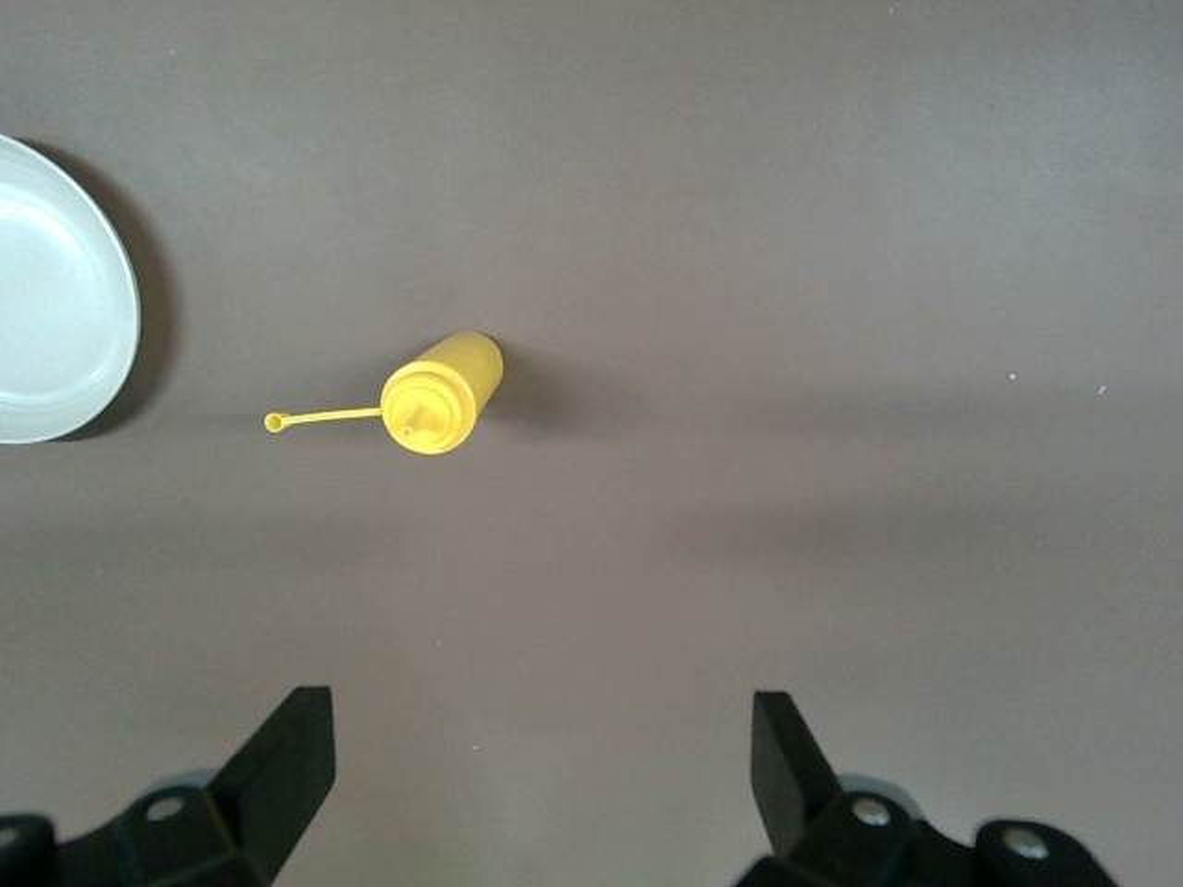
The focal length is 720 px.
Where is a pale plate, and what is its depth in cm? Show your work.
Pixel: (67, 281)
Opposite edges: (70, 178), (70, 431)
Apparent span = 431 − 178 = 253 px
Actual span ≈ 16.3 cm
Depth = focal length × actual span / apparent span = 720 × 16.3 / 253 = 46.4 cm
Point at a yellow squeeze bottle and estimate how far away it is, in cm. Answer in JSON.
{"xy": [433, 401], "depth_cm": 34.4}
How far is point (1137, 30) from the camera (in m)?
0.44
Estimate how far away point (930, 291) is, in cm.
47.8
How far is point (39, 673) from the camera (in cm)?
55.5
